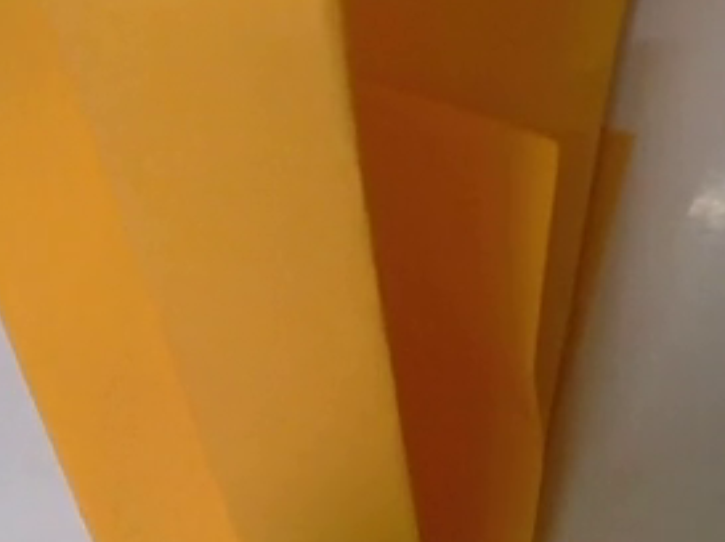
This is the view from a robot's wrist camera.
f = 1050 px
does pixel x=59, y=86 sit closer to the lens than pixel x=482, y=128 does
Return a boolean. -> false
is pixel x=123, y=136 behind pixel x=65, y=134 depth-wise
Return a boolean. -> false
How far into the scene is pixel x=670, y=298, counting from the camera in millimetres? -> 70 mm
Please report the distance between the lens and pixel x=479, y=155. Answer in millimetres. -> 69 mm
Depth reading at pixel x=1, y=237 in millimetres? -> 108 mm
How far do you reckon pixel x=479, y=155 is from pixel x=59, y=86 in millimetres? -> 48 mm
